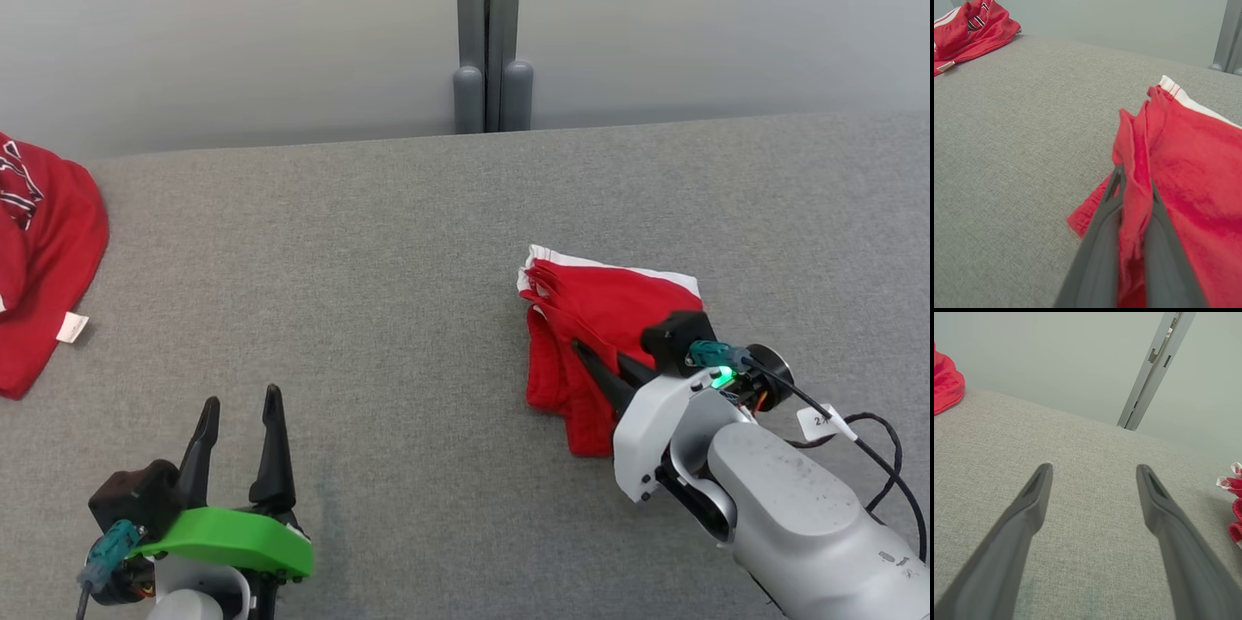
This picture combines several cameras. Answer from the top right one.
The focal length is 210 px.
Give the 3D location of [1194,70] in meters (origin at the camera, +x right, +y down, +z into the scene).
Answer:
(0.158, -0.126, 0.294)

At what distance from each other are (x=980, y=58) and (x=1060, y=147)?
1.055 ft

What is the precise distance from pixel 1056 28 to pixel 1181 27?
1.505 ft

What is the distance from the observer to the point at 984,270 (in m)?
0.169

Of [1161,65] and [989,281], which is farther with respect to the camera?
[1161,65]

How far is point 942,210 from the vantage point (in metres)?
0.212

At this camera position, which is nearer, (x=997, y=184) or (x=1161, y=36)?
(x=997, y=184)

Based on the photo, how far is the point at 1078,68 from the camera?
1.091 feet

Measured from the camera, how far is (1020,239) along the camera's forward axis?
175 millimetres

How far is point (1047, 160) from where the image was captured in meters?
0.218

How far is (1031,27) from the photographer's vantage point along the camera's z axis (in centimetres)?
86.6

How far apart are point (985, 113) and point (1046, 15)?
0.654 m

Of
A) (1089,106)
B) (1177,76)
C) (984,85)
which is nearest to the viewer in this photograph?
(1089,106)

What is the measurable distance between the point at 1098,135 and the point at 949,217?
0.154 m

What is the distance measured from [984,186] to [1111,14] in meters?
0.621

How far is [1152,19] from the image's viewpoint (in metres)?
0.550

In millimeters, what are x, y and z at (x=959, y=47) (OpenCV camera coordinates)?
(-253, -212, 455)

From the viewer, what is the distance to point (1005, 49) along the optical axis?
446 mm

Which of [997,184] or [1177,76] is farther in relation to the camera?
[1177,76]

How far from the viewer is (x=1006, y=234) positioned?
0.181 m

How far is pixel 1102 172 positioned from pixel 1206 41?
1.722 ft

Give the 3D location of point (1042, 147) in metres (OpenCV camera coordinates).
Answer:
(-0.046, -0.007, 0.231)

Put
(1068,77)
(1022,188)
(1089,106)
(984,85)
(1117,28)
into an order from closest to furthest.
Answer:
1. (1022,188)
2. (1089,106)
3. (1068,77)
4. (984,85)
5. (1117,28)
